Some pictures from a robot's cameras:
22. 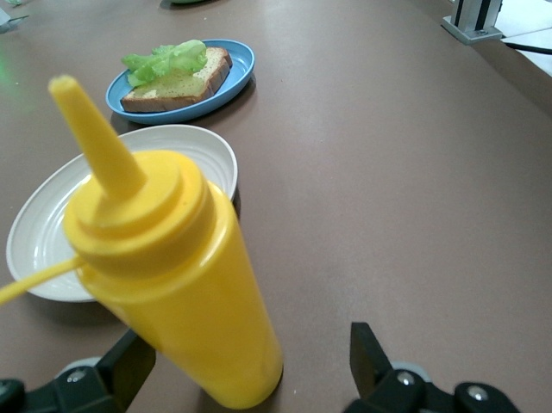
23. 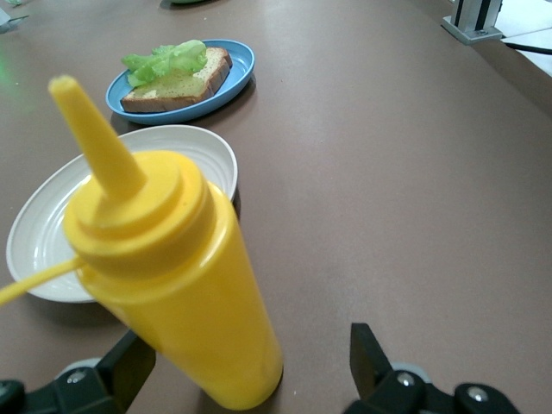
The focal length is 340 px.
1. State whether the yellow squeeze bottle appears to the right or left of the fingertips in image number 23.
left
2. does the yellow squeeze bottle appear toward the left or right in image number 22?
left
